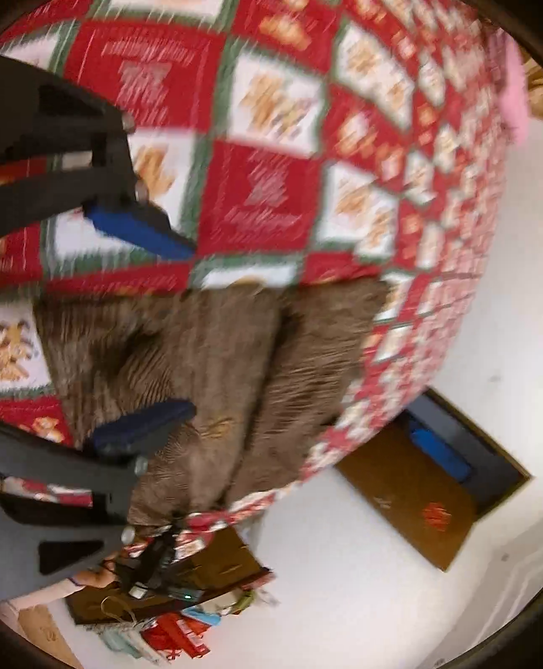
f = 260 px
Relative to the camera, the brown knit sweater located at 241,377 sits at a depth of 0.246 m.
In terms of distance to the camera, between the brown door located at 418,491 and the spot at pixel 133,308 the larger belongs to the brown door located at 418,491.
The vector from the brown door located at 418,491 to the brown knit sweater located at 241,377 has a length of 2.611 m.
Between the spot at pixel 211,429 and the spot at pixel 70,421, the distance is 0.149 m.
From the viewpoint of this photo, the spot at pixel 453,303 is 0.666 m away.
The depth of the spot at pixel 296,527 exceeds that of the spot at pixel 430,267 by 1.256 m.
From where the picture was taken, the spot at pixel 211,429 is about 0.265 m away.
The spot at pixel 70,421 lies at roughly 0.162 m from the camera.
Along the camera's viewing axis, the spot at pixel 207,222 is 0.150 m out.
